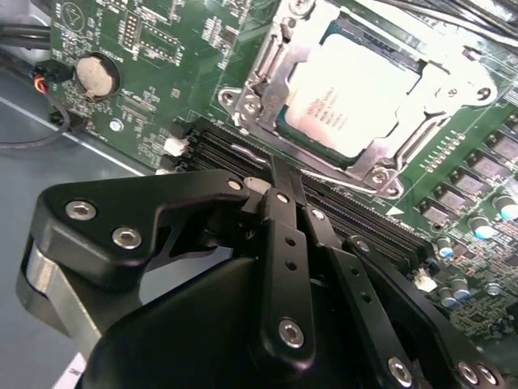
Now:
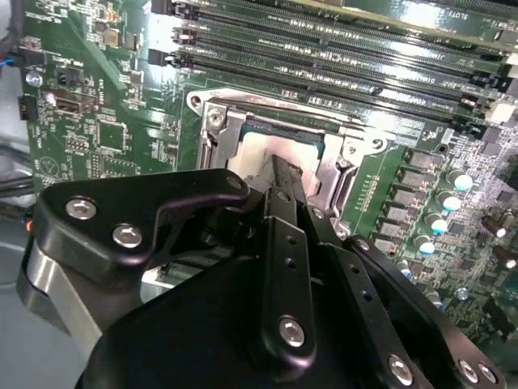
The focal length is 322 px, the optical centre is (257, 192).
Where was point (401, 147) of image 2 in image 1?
[510, 107]
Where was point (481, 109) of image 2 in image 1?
out of view
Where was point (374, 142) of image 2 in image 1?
[480, 91]
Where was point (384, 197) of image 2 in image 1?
[458, 162]
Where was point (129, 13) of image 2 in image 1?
out of view
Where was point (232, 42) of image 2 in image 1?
out of view
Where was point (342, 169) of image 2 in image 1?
[429, 115]
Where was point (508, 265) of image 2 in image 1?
out of view
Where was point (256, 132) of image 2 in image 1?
[344, 36]
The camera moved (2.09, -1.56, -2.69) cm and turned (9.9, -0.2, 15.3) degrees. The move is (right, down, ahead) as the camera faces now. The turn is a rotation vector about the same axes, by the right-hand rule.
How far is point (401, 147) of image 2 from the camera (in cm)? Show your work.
Same point in image 1: (510, 107)
Lens distortion: small
With the camera's turn undone = (510, 107) rotated by (-9.9, 0.2, -15.3) degrees = (477, 103)
Disparity in x = 477 − 401 = 76 px
Pixels from centre = 477 − 257 = 220 px
Depth = (focal length × move right − pixels from centre × move ahead) / disparity = (322 × 2.09 − 220 × (-2.69)) / 76 = (672.98 − (-591.8)) / 76 = 1264.78 / 76 = 16.6 cm
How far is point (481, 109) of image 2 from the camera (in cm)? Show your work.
Same point in image 1: out of view, so can't triangulate
Depth ≈ 13.8 cm
